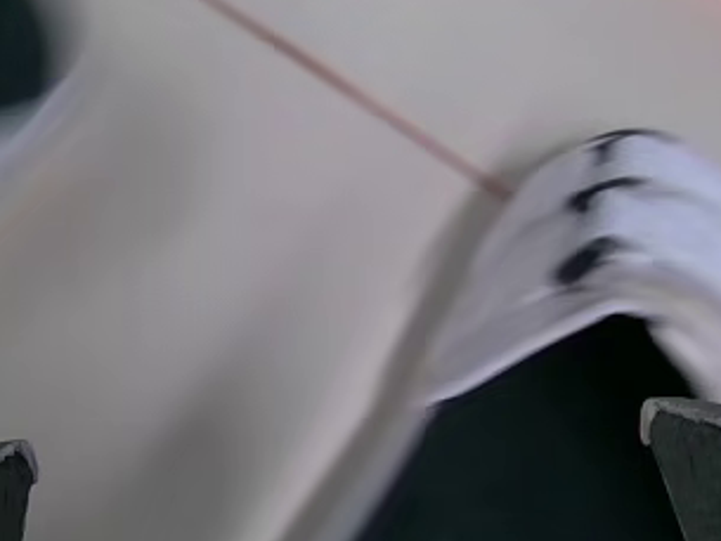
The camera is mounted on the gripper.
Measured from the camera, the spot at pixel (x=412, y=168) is 27.3 cm away.
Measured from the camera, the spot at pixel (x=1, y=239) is 20.0 cm away.
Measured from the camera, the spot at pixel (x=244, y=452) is 20.1 cm away.
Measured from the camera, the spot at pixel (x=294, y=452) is 20.6 cm away.
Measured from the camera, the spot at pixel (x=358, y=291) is 24.0 cm away.
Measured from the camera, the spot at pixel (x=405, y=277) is 24.9 cm away.
